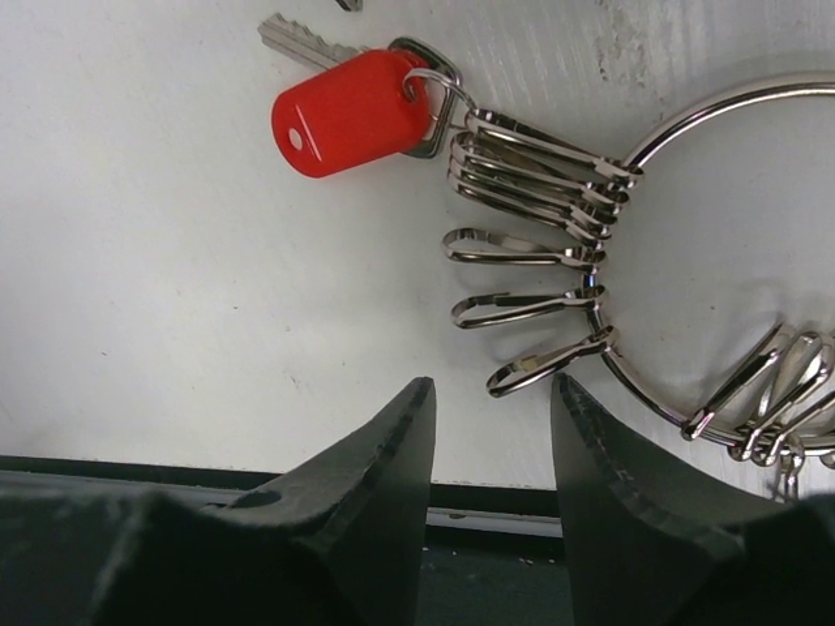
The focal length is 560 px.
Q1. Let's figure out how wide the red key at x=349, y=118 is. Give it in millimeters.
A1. 21

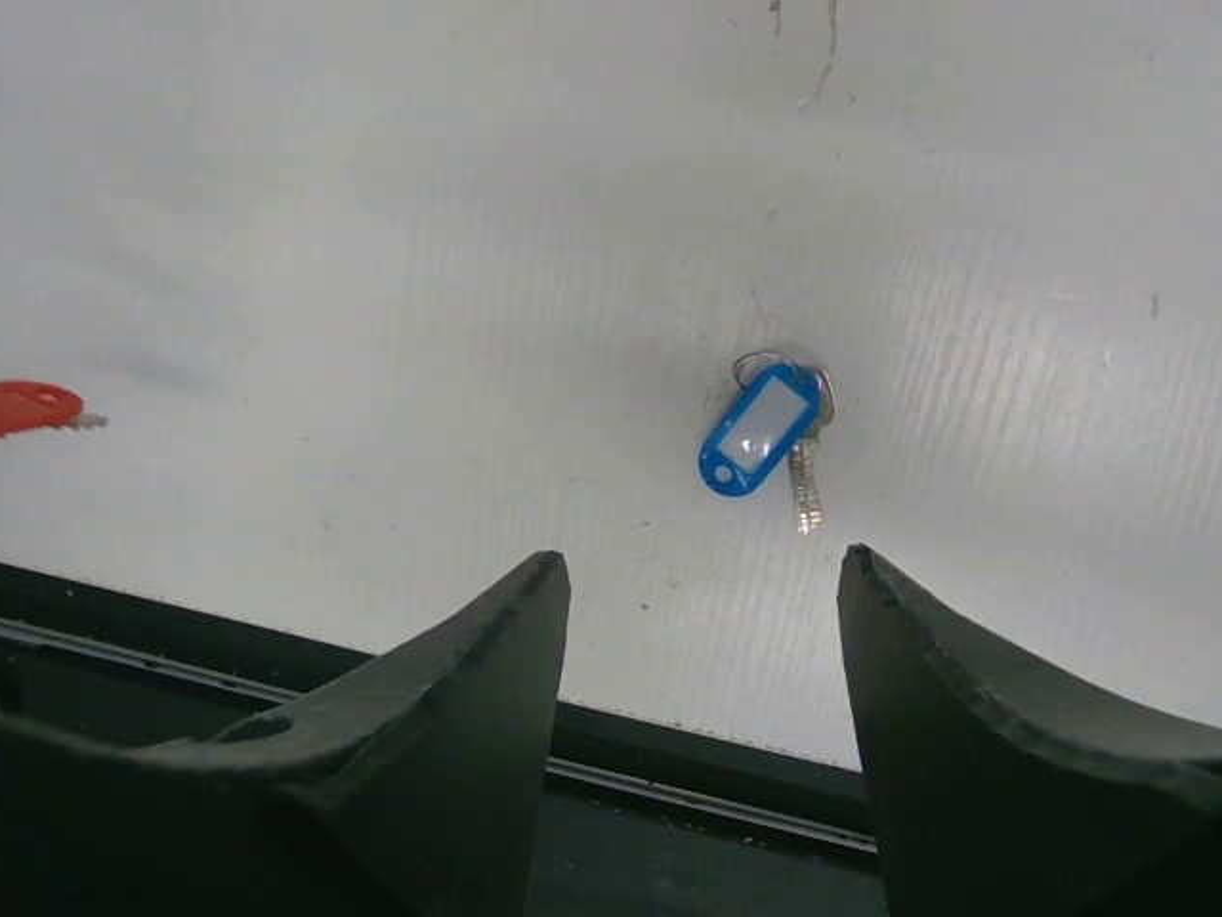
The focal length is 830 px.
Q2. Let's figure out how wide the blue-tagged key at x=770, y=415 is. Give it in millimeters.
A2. 23

